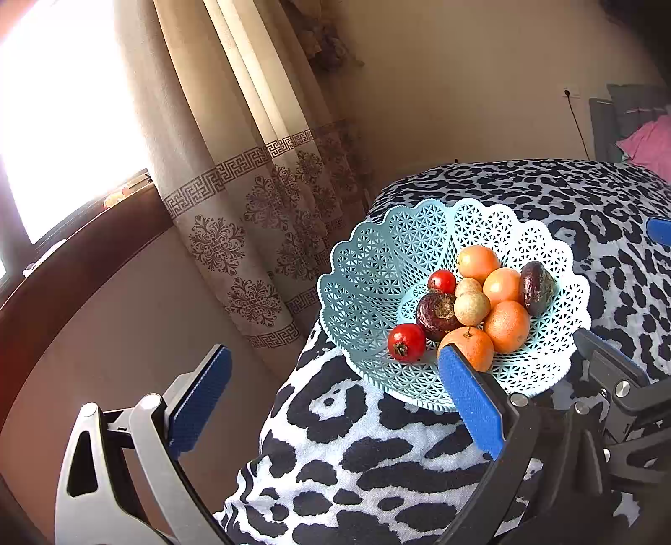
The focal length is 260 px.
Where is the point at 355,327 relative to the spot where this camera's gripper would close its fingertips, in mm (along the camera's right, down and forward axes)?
(18, 5, 63)

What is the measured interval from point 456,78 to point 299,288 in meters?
1.49

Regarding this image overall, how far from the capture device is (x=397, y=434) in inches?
5.25

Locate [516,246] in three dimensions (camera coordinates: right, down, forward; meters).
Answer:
(0.175, -0.027, 0.201)

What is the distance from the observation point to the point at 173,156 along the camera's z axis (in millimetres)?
388

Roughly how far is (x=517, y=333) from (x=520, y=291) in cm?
3.3

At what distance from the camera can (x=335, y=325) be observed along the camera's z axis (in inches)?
6.83

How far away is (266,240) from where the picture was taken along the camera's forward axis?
1.994 ft

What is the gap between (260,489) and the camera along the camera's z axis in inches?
4.90

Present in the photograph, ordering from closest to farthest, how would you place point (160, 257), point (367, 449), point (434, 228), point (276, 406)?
1. point (367, 449)
2. point (276, 406)
3. point (434, 228)
4. point (160, 257)

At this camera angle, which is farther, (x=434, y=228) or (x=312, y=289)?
(x=312, y=289)

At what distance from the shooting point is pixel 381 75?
1192 mm

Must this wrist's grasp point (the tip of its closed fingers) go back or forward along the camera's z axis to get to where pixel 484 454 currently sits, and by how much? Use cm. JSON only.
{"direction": "back", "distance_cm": 2.8}

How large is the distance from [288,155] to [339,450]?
33.01 inches

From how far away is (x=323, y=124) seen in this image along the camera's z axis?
110.2cm

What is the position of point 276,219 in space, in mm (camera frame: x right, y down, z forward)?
(-136, -136, 608)

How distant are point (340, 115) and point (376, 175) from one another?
1.541 feet

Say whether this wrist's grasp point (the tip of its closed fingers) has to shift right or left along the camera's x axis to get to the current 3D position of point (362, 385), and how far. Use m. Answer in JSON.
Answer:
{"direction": "right", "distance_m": 0.022}

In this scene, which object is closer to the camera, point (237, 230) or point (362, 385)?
point (362, 385)

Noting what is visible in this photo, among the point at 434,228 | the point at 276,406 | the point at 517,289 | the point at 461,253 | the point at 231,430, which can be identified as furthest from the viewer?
the point at 231,430

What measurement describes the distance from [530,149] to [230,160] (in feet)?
5.43

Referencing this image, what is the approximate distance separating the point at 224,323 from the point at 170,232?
257mm

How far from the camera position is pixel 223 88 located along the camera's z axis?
454mm

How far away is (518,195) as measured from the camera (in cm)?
30.7

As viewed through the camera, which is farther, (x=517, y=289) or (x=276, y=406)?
(x=276, y=406)

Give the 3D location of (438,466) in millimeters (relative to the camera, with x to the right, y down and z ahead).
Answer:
(59, 107, 106)

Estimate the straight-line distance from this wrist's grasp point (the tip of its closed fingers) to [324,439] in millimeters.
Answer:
74
